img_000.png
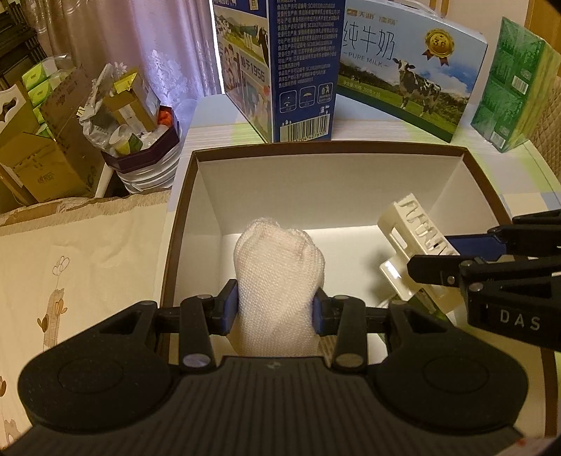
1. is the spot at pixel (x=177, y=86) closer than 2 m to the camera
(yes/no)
Yes
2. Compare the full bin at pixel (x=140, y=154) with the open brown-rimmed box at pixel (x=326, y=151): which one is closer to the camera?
The nearer one is the open brown-rimmed box.
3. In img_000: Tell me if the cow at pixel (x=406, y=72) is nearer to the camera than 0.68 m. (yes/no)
Yes
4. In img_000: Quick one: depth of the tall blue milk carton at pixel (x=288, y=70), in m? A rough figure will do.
About 0.24 m.
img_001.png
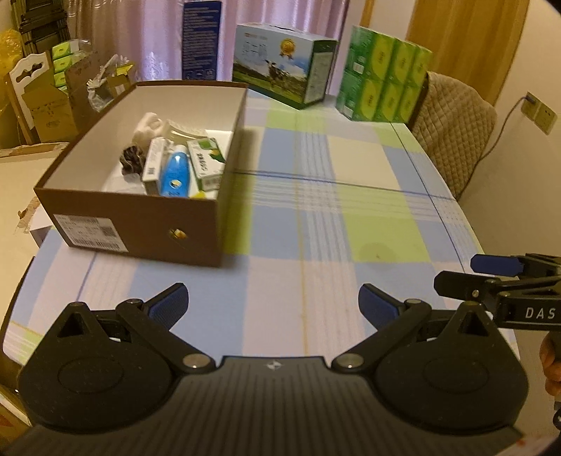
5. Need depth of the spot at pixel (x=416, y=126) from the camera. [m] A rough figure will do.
Looks like 0.73 m.
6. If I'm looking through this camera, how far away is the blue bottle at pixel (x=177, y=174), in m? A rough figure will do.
Approximately 0.38 m.
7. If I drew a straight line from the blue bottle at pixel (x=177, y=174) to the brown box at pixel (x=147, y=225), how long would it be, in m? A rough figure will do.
roughly 0.15 m
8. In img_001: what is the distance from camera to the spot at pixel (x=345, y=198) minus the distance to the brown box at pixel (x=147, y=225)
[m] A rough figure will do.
Looks like 0.21 m.
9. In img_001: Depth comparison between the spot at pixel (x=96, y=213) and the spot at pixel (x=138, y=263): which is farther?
I think the spot at pixel (x=138, y=263).
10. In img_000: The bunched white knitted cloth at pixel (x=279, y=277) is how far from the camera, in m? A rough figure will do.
It's about 0.13 m away.
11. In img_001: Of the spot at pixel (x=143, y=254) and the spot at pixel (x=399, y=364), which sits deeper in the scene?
That's the spot at pixel (x=143, y=254).
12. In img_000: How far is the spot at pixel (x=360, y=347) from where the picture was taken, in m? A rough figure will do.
The camera is 0.07 m from the spot at pixel (x=360, y=347).
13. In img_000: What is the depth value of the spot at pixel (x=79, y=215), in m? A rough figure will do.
That's 0.63 m.
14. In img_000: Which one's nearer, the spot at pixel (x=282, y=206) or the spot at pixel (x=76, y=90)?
That's the spot at pixel (x=282, y=206).
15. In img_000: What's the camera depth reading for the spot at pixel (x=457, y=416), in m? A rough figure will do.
It's roughly 0.03 m from the lens.
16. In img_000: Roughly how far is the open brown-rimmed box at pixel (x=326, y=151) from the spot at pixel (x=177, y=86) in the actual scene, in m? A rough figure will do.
approx 1.23 m
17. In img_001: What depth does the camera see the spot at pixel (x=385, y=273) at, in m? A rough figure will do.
The spot at pixel (x=385, y=273) sits about 0.36 m away.
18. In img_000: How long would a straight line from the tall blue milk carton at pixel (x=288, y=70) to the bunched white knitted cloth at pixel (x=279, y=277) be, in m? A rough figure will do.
About 0.22 m, straight-line.
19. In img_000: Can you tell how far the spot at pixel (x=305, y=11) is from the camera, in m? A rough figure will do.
Its depth is about 0.19 m.
